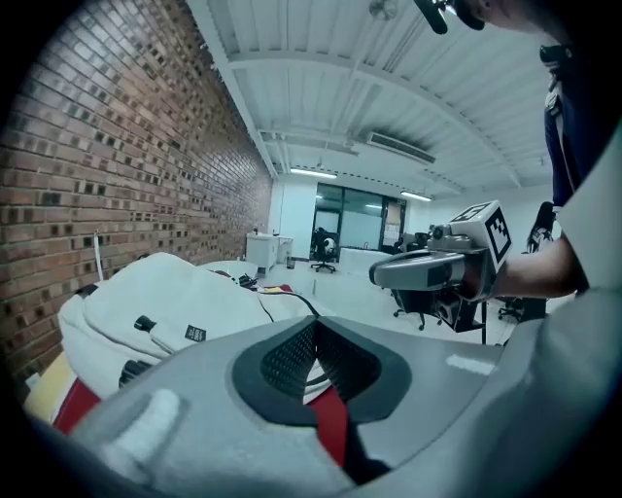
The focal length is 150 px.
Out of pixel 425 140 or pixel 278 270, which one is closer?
pixel 425 140

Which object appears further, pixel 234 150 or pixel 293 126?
pixel 293 126

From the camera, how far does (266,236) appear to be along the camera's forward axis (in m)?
2.863

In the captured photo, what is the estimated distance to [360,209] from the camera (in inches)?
195.44

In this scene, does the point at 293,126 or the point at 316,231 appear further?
the point at 316,231

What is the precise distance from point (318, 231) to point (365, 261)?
1581 mm

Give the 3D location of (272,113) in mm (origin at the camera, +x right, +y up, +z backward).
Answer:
(-712, 2214, -1948)

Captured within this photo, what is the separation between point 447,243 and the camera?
0.487 feet

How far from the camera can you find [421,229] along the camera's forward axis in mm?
4782

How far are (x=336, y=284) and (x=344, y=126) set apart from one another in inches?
119.42

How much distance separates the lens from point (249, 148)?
81.84 inches

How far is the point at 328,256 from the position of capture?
3.818 metres

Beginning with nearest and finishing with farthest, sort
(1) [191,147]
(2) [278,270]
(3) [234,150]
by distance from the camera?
(1) [191,147] → (3) [234,150] → (2) [278,270]

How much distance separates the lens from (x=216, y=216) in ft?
4.997

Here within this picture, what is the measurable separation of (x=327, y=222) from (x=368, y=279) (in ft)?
7.749

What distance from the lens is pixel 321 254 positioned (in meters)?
3.833

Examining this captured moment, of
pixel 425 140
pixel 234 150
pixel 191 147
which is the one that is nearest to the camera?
pixel 191 147

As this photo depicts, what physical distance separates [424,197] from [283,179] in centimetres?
473.5

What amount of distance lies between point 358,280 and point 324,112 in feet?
11.176

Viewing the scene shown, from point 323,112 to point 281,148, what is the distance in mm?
1216

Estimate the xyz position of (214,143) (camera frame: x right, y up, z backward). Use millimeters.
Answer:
(-1033, 1035, -1160)

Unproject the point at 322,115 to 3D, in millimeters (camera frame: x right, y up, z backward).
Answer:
(125, 2127, -1965)

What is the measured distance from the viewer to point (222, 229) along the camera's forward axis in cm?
170.8
